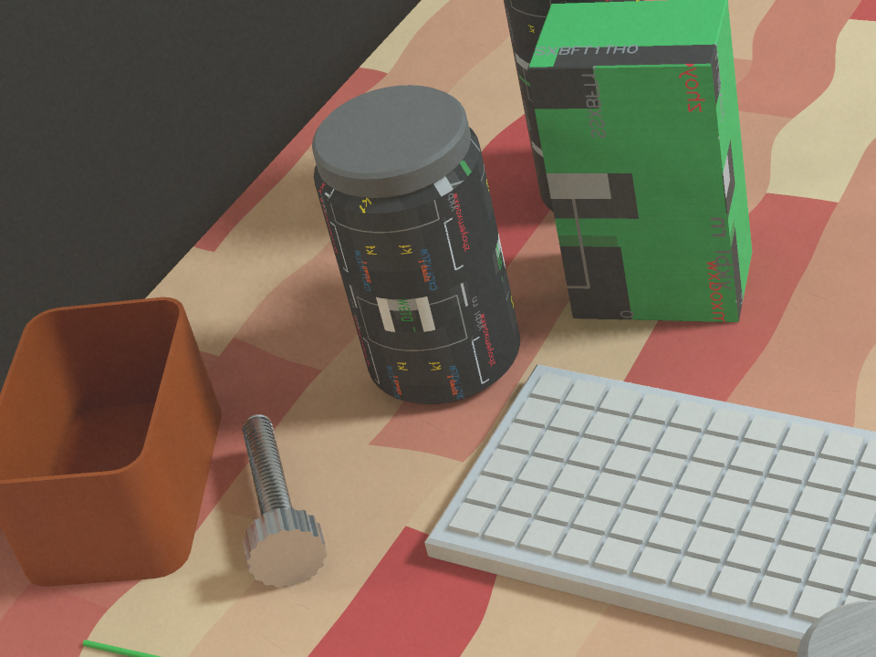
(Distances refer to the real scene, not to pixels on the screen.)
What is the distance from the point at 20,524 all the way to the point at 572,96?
0.340 metres

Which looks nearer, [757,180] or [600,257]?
[600,257]

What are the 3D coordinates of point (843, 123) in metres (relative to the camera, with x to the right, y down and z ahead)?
(0.240, -0.121, 1.080)

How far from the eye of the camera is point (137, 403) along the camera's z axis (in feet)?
3.287

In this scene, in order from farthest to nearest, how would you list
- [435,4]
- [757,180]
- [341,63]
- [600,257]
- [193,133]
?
[341,63] → [193,133] → [435,4] → [757,180] → [600,257]

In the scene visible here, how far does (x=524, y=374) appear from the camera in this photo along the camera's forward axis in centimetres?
96.6

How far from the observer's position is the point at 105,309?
95.8cm

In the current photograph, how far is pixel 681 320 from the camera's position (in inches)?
38.32

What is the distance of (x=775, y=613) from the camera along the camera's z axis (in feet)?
2.616

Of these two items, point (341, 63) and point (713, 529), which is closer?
point (713, 529)

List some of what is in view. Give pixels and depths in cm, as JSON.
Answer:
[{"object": "bin", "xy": [101, 423], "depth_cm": 99.5}, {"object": "jar", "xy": [416, 243], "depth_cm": 88.4}]

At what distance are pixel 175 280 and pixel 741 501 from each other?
15.58 inches

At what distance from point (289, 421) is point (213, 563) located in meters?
0.102

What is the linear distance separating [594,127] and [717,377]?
146 mm

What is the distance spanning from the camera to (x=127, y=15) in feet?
4.948

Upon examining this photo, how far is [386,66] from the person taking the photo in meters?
1.223

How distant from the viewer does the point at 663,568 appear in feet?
2.706

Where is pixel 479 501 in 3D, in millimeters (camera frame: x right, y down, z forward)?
(20, 83, 878)
